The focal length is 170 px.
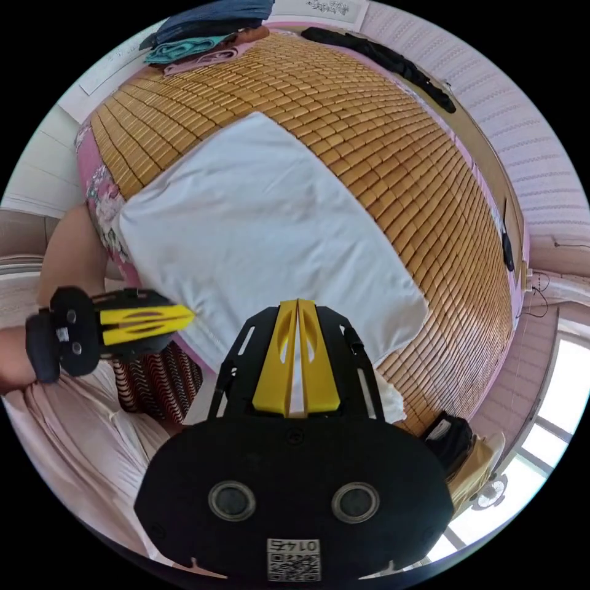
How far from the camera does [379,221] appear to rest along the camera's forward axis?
231mm

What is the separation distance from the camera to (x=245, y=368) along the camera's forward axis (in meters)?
0.071

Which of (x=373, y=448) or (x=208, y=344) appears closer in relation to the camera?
(x=373, y=448)

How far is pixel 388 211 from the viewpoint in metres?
0.232

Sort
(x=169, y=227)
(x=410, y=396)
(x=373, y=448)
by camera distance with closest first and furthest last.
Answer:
(x=373, y=448)
(x=169, y=227)
(x=410, y=396)

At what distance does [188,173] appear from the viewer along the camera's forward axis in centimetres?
17.5

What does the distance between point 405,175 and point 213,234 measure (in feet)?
1.117

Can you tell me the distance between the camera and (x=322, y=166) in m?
0.199

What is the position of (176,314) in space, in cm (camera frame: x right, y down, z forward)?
(-14.2, 1.6, 18.0)

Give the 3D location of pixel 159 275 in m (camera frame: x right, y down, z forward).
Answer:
(-0.182, -0.035, 0.190)

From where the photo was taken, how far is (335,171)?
212 millimetres

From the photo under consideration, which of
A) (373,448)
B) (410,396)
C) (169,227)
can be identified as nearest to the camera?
(373,448)

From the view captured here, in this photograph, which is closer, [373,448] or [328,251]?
[373,448]

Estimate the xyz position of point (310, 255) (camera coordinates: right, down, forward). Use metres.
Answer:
(0.021, -0.057, 0.214)

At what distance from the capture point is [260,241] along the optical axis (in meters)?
0.204

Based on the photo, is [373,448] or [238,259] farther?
[238,259]

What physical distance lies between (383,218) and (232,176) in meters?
0.232

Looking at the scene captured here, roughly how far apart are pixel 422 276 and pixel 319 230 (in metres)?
0.205

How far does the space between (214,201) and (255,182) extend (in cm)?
6.0

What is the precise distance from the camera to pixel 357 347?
3.16 inches

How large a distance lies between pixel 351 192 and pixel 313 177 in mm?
63

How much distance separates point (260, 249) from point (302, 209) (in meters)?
0.075

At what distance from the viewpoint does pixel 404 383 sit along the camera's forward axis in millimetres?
298
